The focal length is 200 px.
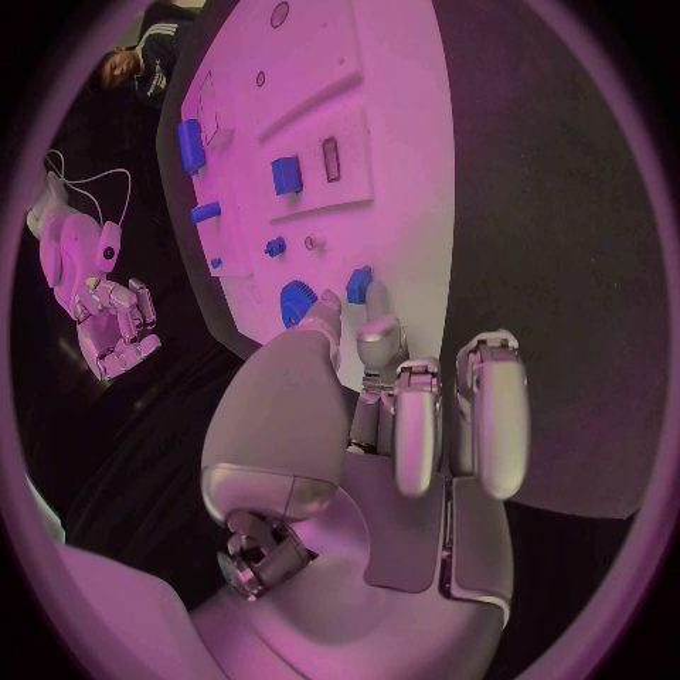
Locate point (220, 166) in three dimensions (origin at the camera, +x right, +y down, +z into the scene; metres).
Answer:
(-0.163, -0.184, 0.182)

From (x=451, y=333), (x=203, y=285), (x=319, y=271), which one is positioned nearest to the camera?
(x=451, y=333)

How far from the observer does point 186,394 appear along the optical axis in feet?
2.40

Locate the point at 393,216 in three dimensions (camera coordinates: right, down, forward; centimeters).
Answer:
(3.3, -6.8, 11.8)

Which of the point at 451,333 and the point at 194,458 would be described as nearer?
the point at 451,333

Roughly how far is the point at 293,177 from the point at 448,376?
0.18 metres

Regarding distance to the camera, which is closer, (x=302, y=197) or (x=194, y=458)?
(x=302, y=197)

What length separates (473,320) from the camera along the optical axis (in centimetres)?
12.0

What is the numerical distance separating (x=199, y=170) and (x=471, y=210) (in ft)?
1.20

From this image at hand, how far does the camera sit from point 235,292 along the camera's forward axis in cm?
30.3

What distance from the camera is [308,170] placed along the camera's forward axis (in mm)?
125

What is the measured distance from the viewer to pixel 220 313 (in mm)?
423

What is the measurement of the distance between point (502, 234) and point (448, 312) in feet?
0.19

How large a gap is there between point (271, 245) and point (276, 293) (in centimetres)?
6.4

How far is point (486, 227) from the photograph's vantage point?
90 millimetres

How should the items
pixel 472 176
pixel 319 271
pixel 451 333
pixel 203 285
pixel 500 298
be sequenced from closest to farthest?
pixel 472 176, pixel 500 298, pixel 451 333, pixel 319 271, pixel 203 285

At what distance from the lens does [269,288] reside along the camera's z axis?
23.6 centimetres

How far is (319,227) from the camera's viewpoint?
0.15 meters

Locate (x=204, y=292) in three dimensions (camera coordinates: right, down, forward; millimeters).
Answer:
(-379, -105, 438)

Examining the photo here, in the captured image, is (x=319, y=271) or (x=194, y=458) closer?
(x=319, y=271)

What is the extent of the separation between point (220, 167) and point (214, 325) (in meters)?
0.41

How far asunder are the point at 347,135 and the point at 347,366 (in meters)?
0.18

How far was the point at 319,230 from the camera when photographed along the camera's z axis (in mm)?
156
